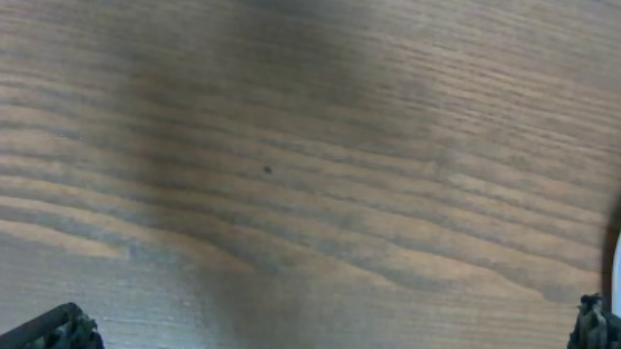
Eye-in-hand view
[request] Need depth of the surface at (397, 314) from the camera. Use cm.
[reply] around 26.0 centimeters
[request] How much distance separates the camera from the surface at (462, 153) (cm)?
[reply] around 28.2 centimeters
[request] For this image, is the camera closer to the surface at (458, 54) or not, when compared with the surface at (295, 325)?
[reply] no
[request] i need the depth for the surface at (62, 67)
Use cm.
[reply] around 25.3 centimeters
